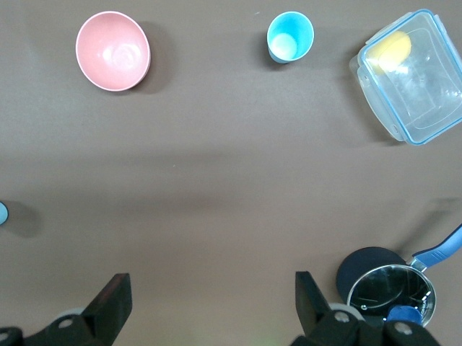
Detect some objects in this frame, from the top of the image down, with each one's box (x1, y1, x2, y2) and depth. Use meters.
1. clear plastic container: [350, 9, 462, 145], 0.491 m
2. pink bowl: [76, 11, 151, 92], 0.537 m
3. light blue object: [267, 12, 314, 63], 0.526 m
4. yellow lemon: [366, 31, 411, 74], 0.479 m
5. light blue object: [0, 202, 9, 225], 0.611 m
6. light blue object: [411, 224, 462, 272], 0.532 m
7. blue handled saucepan: [336, 225, 462, 327], 0.585 m

